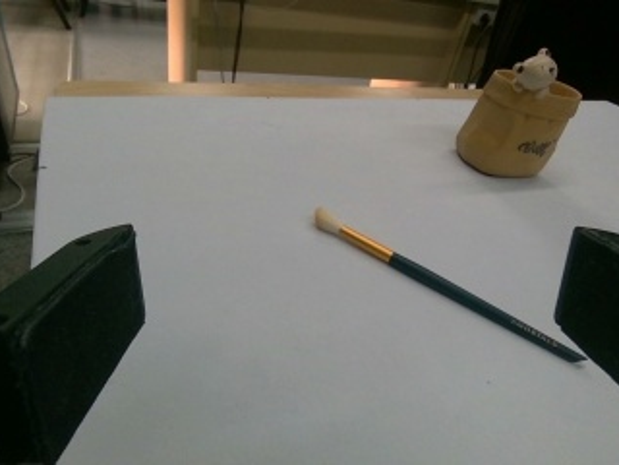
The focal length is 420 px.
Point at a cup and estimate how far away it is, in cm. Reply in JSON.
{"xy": [517, 121], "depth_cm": 34.5}
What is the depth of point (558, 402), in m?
0.192
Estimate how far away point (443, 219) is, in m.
0.303
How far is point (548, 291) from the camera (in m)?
0.256
